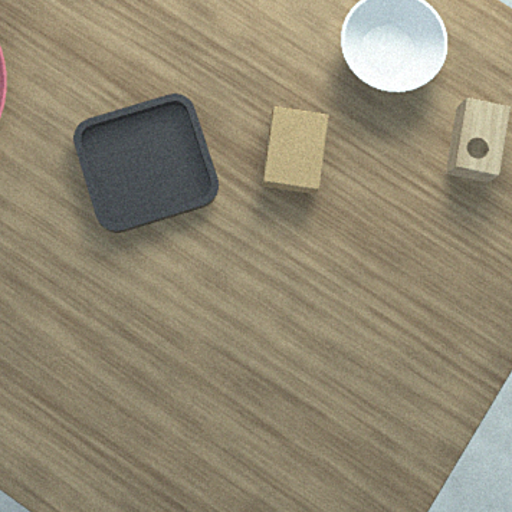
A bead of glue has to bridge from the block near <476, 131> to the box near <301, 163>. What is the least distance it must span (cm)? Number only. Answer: 12.6
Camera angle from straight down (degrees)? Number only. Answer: 9
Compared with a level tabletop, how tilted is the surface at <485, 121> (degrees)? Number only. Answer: 0
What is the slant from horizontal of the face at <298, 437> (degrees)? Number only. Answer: 0
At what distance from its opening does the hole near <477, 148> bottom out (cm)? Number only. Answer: 1.3
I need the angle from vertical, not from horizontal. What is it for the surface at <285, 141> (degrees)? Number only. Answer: 90
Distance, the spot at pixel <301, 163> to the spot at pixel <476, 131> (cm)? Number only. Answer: 17.2
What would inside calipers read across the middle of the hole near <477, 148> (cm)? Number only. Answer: 2.1
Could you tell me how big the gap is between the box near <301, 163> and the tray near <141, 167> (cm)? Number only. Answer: 4.3
